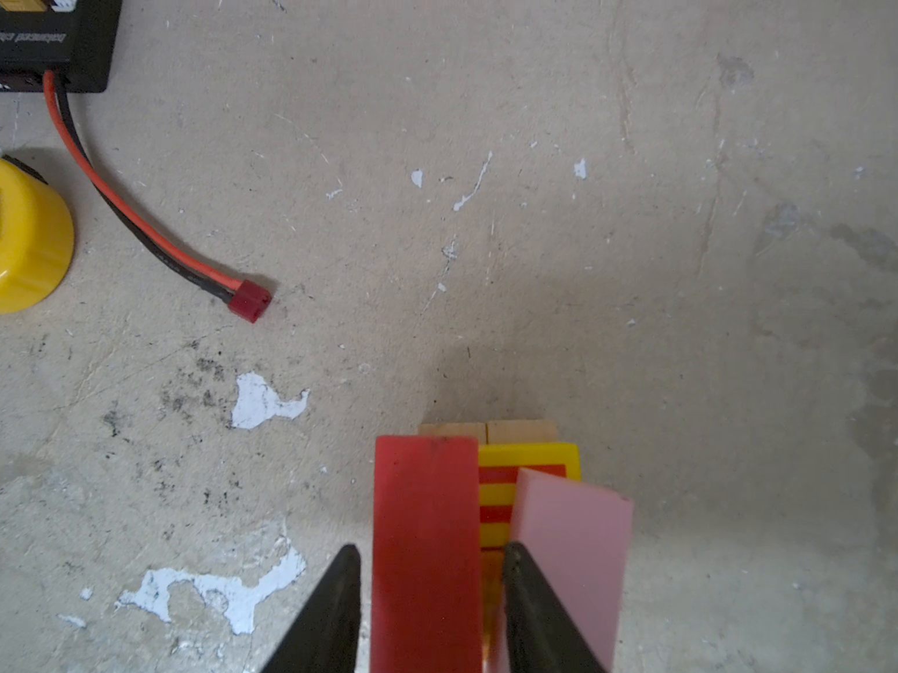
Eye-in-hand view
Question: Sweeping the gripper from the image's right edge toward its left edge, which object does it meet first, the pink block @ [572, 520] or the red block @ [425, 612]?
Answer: The pink block.

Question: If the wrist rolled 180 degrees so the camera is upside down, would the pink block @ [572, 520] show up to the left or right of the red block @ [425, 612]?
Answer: Left.

